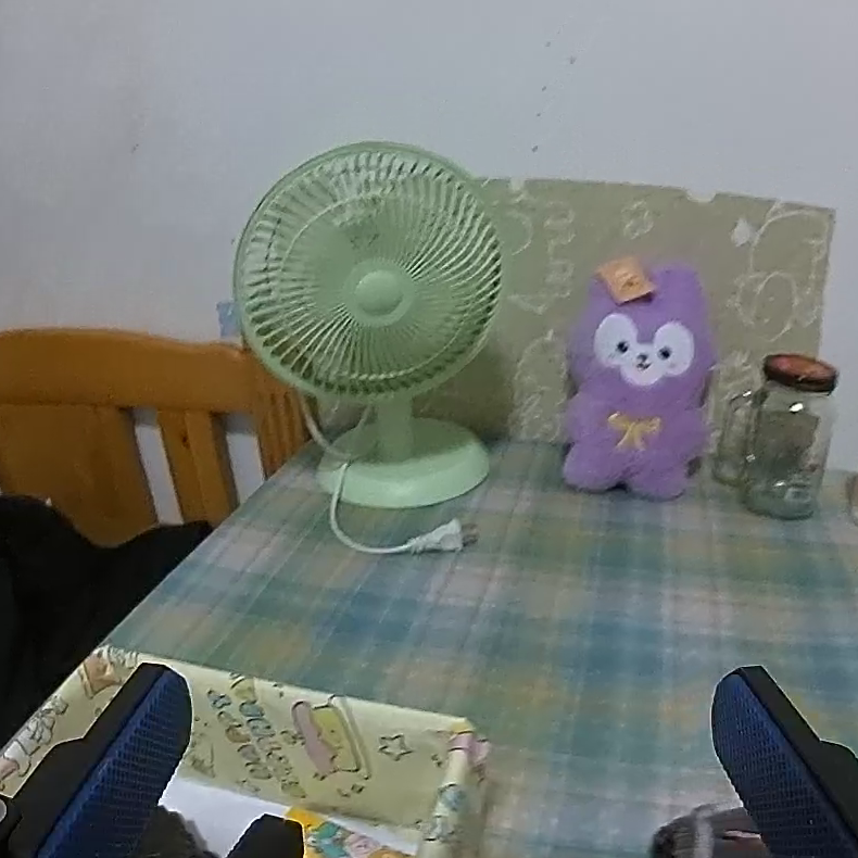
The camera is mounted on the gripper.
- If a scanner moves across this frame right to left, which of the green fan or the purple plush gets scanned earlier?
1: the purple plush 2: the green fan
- 1: the purple plush
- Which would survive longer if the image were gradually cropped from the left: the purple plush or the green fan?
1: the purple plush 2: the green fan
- 1: the purple plush
